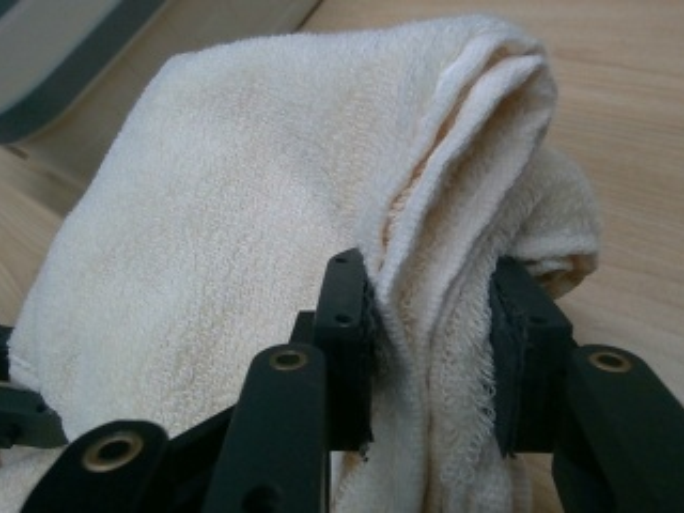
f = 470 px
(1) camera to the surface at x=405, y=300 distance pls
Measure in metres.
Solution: 0.080 m
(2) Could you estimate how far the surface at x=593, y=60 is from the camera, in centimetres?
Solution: 20.0 cm
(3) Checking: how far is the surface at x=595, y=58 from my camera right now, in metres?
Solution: 0.200 m
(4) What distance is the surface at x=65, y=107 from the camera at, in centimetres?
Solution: 22.9 cm
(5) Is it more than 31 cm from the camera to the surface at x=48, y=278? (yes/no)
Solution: No
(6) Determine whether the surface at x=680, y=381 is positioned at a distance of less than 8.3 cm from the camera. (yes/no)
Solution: No
